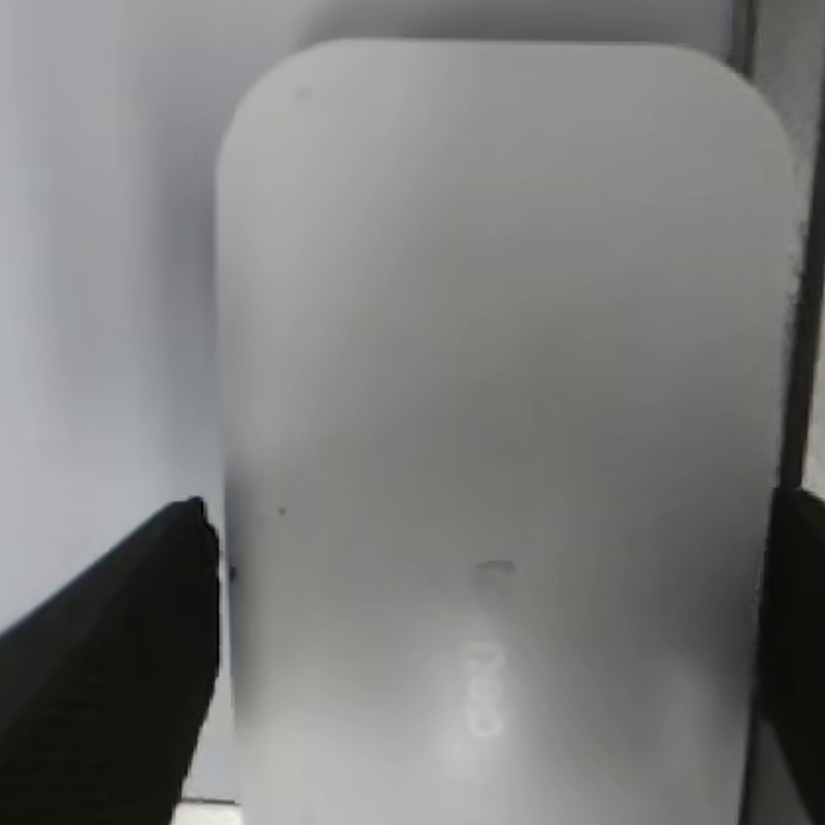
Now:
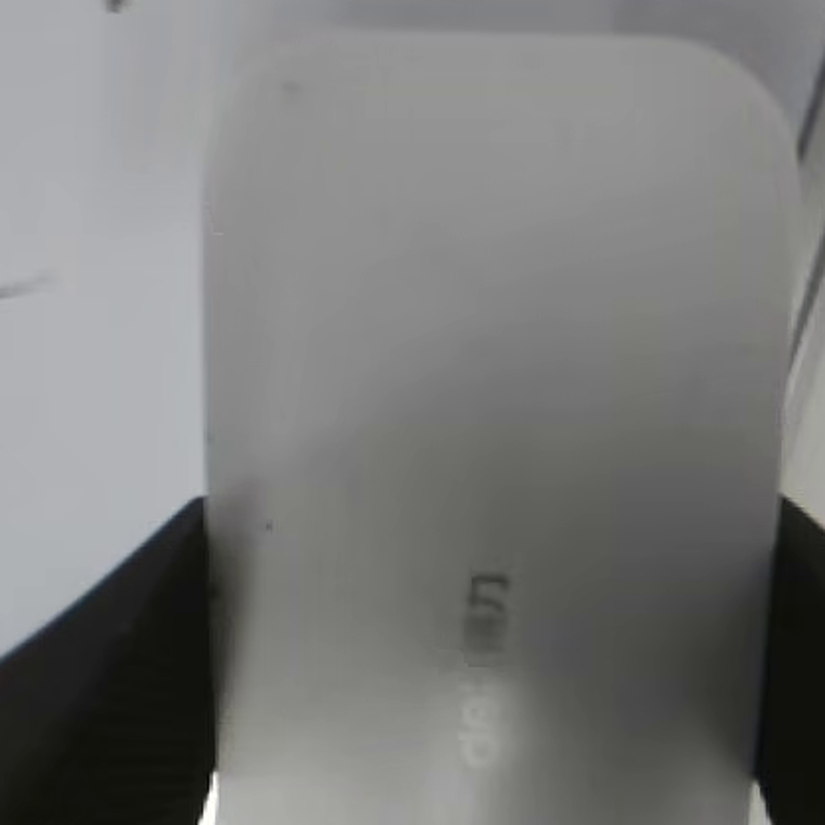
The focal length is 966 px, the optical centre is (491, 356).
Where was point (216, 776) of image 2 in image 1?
moved
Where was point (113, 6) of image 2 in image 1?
out of view
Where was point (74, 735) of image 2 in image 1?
on the gripper
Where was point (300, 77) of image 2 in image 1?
moved
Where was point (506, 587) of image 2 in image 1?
moved
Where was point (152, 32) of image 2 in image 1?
out of view
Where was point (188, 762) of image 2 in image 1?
on the gripper
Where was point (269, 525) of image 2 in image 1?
moved
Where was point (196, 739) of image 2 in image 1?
on the gripper
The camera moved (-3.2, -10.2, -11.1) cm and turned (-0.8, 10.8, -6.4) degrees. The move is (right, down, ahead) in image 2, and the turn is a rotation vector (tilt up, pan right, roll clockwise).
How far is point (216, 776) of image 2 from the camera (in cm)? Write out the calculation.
Same point in image 1: it moved, so can't triangulate
Depth by eye ≈ 10.7 cm
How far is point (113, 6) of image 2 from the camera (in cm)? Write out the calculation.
Same point in image 1: out of view, so can't triangulate
Depth by eye ≈ 19.0 cm
